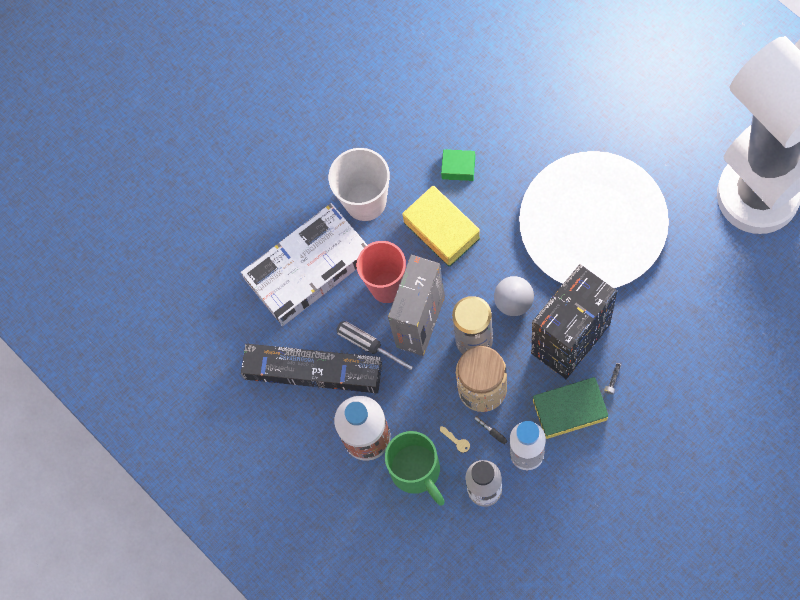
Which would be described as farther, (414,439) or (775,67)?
(414,439)

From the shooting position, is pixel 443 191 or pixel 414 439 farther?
pixel 443 191

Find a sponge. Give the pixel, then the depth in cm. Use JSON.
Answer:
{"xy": [570, 407], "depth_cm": 211.3}

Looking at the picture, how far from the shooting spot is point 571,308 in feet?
6.598

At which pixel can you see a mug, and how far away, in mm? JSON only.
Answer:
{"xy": [414, 464], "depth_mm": 2128}

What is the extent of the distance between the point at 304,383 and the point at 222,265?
0.739 feet

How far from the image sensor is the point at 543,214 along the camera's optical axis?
2.219 m

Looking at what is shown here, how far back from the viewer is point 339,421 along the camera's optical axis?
2.037m

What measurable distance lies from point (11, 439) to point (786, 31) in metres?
1.558

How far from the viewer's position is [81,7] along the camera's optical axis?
2.386 metres

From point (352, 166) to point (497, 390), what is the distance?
404 mm

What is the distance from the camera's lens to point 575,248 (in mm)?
2205

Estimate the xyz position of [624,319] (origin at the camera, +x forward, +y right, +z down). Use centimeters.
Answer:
(217.2, 32.0, 2.8)

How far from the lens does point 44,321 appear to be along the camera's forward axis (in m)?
2.236

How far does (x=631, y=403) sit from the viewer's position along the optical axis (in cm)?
213.6

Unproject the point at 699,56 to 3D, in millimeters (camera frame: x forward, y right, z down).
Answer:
(2285, 450, -366)

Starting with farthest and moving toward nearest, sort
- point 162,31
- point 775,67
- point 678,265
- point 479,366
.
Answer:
1. point 162,31
2. point 678,265
3. point 479,366
4. point 775,67

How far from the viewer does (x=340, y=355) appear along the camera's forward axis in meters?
2.148

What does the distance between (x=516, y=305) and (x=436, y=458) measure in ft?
0.830
